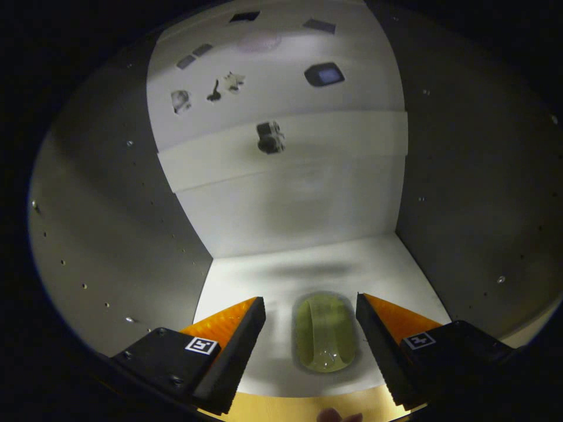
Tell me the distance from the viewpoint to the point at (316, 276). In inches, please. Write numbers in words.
ten inches

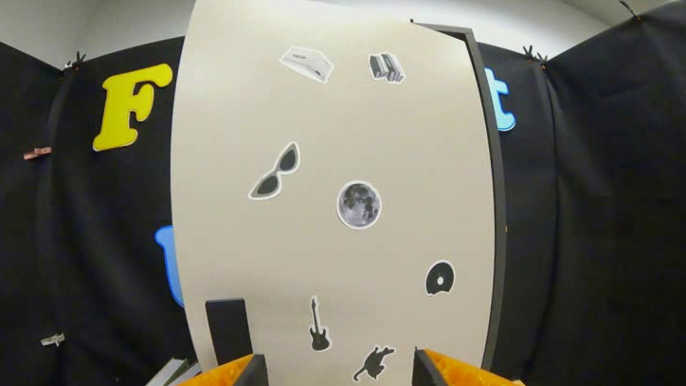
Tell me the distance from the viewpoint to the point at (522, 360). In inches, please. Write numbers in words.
thirty-eight inches

